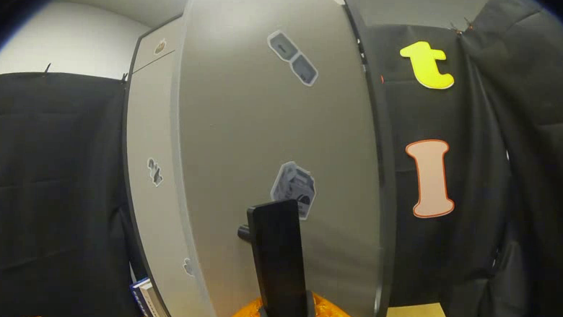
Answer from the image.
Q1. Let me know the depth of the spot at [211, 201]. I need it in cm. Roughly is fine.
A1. 14

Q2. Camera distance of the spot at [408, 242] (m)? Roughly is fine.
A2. 0.77

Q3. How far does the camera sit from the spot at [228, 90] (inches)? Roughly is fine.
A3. 6

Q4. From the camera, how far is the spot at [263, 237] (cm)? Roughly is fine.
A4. 12

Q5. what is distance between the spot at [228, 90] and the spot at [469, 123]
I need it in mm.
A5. 964

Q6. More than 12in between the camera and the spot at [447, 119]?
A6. yes

